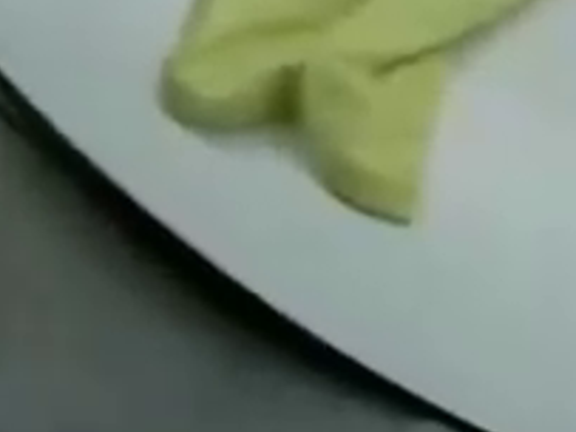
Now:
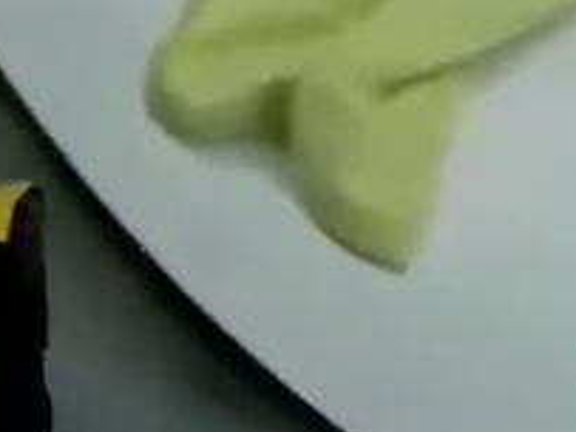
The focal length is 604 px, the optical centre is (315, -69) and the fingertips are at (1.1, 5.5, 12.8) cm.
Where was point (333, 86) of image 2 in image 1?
[335, 70]
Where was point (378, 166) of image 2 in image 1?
[380, 137]
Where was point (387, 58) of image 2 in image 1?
[373, 46]
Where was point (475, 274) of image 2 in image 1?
[473, 224]
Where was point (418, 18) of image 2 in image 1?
[398, 11]
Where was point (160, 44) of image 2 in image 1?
[170, 48]
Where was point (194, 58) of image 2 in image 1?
[204, 57]
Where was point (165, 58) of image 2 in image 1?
[177, 60]
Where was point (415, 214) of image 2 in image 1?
[414, 175]
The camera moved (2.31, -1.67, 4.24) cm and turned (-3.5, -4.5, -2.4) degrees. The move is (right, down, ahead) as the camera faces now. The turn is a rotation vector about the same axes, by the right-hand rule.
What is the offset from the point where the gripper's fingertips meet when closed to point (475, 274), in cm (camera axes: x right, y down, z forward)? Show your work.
Match in image 1: (473, 224)
Lens distortion: too large to triangulate
Depth ≈ 22.0 cm
Right of the camera ≈ 6.8 cm
Down from the camera ≈ 14.6 cm
From the fingertips = (right, down, depth) - fingertips = (6.8, 14.6, 22.0) - (1.1, 5.5, 12.8) = (5.7, 9.1, 9.2) cm
Between the fingers? no
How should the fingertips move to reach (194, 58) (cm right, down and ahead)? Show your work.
Match in image 1: (204, 57)
Lens distortion: small
Corrected for the turn = (204, 57) rotated by (3.5, 4.5, 2.4) degrees = (249, 14)
Disparity in x = 249 - 194 = 55 px
Pixels from centre = 249 - 315 = -66 px
Depth = (focal length × move right - pixels from centre × move ahead) / disparity = (604 × 2.31 - (-66) × 4.24) / 55 = (1395.24 - (-279.84)) / 55 = 1675.08 / 55 = 30.5 cm
Right of the camera ≈ -6.3 cm
Down from the camera ≈ 6.6 cm
From the fingertips = (right, down, depth) - fingertips = (-6.3, 6.6, 30.5) - (1.1, 5.5, 12.8) = (-7.4, 1.1, 17.7) cm
Between the fingers? no
